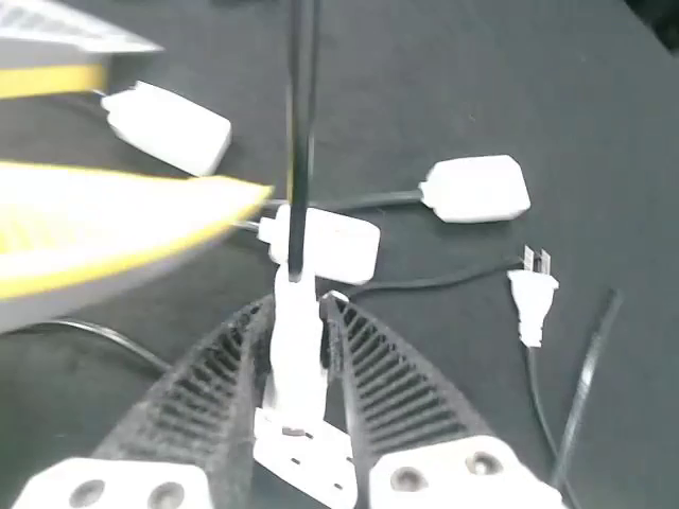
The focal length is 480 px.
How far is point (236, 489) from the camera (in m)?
0.084
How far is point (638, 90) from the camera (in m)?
0.335
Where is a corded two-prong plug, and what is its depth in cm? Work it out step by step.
Position in the image: (534, 285)
Opposite edges: (527, 246), (542, 328)
Span in the image = √((542 − 527)² + (328 − 246)²) = 83 px
True span ≈ 4.8 cm
Distance from the camera = focal length × true span ÷ span in the image = 480 × 4.8 ÷ 83 = 27.8 cm
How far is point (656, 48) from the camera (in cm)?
34.9
